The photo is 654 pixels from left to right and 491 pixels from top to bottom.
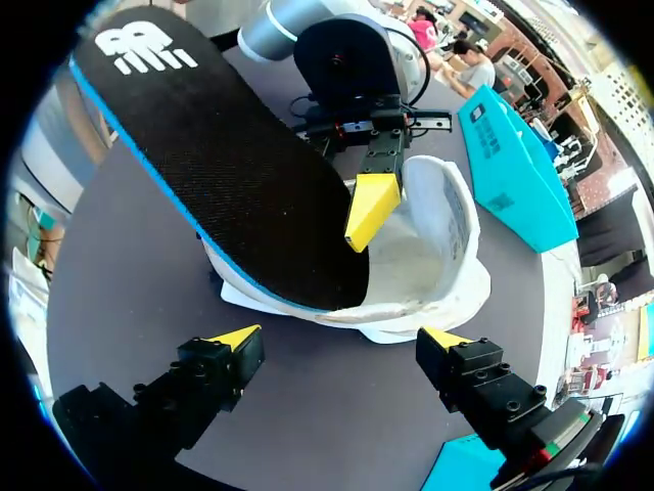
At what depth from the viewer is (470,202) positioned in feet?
0.28

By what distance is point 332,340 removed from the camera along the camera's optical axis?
0.20 m

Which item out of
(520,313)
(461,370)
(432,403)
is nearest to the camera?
(461,370)

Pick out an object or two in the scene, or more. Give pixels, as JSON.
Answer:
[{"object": "shoe", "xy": [439, 236]}]

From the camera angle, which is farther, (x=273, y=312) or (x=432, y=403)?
(x=432, y=403)

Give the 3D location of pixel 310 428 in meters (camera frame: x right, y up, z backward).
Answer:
(-0.031, -0.178, -0.161)

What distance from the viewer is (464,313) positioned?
7.57 inches

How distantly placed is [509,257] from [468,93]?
1535mm

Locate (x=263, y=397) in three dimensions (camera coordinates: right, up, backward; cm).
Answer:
(-7.4, -13.8, -16.0)

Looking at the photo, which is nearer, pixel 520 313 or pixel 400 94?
pixel 400 94

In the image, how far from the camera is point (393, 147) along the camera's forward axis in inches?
4.61

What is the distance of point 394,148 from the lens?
116 mm

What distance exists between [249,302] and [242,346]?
0.10 meters

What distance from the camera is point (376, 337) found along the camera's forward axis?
0.19 metres

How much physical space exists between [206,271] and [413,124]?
0.714 ft

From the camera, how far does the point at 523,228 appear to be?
1.121 ft

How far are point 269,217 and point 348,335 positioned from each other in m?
0.17

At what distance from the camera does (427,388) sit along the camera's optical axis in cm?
20.9
